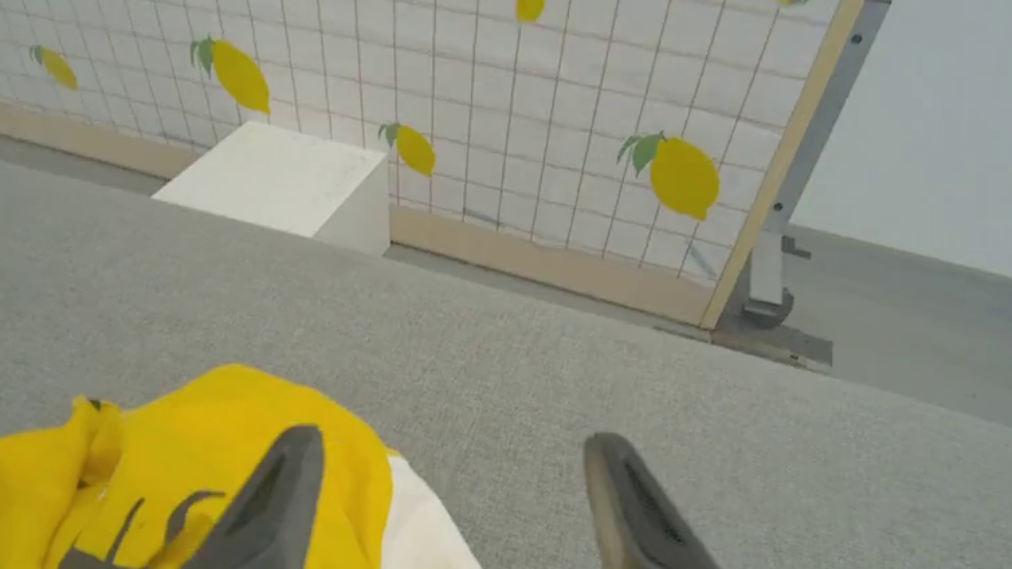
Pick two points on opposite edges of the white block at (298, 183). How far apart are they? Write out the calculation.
Physical size ≈ 25.1 cm
Endpoints: (198, 159), (387, 206)
Size in pixels = sqrt((387 - 198)^2 + (206 - 159)^2) = 195 px
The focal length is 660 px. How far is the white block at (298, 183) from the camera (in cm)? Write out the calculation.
Depth = focal length * physical size / size in pixels = 660 * 25.1 / 195 = 85.0 cm
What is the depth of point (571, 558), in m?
0.248
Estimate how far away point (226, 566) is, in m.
0.079
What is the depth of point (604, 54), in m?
0.684
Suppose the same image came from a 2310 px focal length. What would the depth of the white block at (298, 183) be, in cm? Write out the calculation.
Depth = focal length * physical size / size in pixels = 2310 * 25.1 / 195 = 297.3 cm
